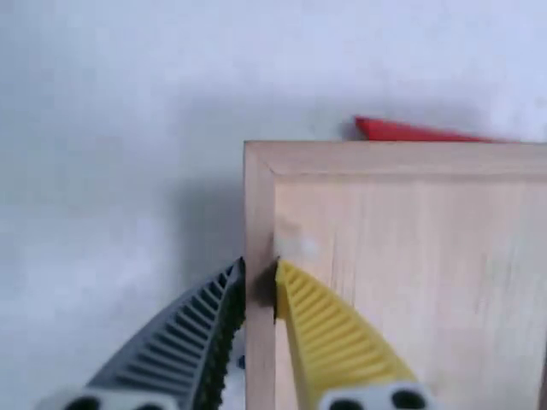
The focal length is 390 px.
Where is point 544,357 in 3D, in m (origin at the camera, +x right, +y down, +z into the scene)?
(0.109, 0.061, 0.155)

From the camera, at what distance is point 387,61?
152 millimetres

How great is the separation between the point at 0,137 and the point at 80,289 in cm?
6.5

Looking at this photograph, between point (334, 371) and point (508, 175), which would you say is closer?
point (334, 371)

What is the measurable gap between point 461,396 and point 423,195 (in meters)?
0.083

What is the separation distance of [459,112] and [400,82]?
28 mm

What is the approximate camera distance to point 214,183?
0.155 metres

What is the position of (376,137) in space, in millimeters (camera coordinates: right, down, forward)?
(39, -26, 147)

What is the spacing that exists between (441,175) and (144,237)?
0.116 meters

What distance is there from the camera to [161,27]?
0.467 feet

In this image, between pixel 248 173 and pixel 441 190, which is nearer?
pixel 248 173

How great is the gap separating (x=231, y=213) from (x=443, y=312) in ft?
0.297

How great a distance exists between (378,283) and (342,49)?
0.296 ft

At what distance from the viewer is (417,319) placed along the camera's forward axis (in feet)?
0.483

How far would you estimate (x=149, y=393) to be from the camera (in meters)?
0.076

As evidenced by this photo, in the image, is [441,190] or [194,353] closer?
[194,353]

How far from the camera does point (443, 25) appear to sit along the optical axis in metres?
0.152

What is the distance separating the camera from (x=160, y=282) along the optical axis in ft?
0.523

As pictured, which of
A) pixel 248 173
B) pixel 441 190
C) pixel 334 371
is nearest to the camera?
pixel 334 371

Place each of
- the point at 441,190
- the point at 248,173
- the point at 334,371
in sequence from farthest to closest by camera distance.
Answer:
1. the point at 441,190
2. the point at 248,173
3. the point at 334,371

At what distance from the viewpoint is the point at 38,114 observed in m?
0.144

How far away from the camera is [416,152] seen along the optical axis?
4.96 inches

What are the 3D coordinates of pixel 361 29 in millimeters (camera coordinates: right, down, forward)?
(34, -68, 149)
